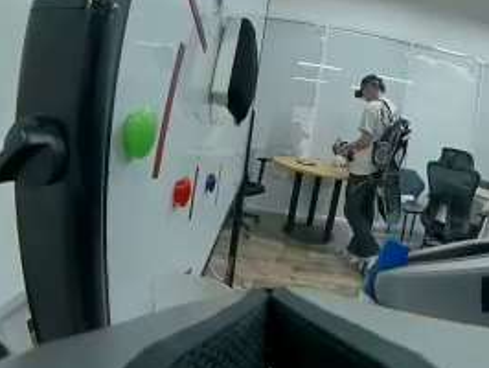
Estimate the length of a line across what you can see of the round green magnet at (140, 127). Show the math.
Physical size: about 2.6 cm
Edge pixels: (140, 109), (140, 157)
Size in pixels = 157 - 109 = 48 px
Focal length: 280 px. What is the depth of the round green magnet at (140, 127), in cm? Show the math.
Depth = focal length * physical size / size in pixels = 280 * 2.6 / 48 = 15.2 cm
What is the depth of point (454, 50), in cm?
309.0
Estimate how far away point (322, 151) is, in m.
3.296
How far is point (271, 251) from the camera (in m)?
2.455
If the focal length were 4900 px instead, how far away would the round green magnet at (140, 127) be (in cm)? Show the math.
Depth = focal length * physical size / size in pixels = 4900 * 2.6 / 48 = 265.4 cm
